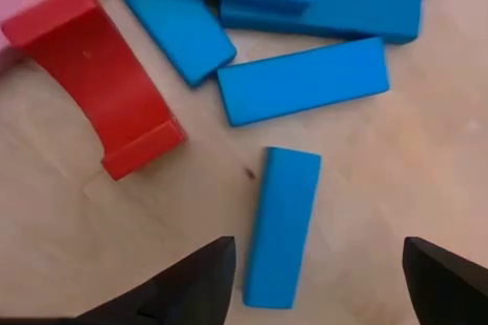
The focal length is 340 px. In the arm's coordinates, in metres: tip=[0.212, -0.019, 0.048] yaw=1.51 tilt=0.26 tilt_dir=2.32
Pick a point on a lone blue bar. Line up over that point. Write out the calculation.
Lone blue bar: pixel (281, 226)
Spot straight below the gripper: (291, 212)
Gap right in the image ≈ -0.005 m
Gap up in the image ≈ -0.006 m
Image right, in the arm's axes = (cos(yaw), sin(yaw)) = (cos(1.51), sin(1.51)) = (0.061, 0.998)
Image up, in the arm's axes = (-sin(yaw), cos(yaw)) = (-0.998, 0.061)
Move = gap right × image right + gap up × image up = -0.005 × (0.061, 0.998) + (-0.006) × (-0.998, 0.061) = (0.006, -0.005) m
New position = tip + move = (0.212, -0.019) + (0.006, -0.005) = (0.218, -0.024) m
Length of the move = √(0.006² + (-0.005)²) = 0.008 m
Lined up to begin with (within 0.02 m)? 0.008 < 0.02, so yes
